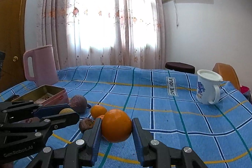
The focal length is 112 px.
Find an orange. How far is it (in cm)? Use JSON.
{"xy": [116, 125], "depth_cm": 10.5}
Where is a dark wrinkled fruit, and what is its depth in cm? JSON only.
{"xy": [87, 124], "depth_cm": 20.9}
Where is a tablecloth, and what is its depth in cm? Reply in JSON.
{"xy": [206, 130], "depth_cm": 18.3}
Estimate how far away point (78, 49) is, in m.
1.140
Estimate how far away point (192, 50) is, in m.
1.839
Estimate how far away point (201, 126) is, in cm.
19.9
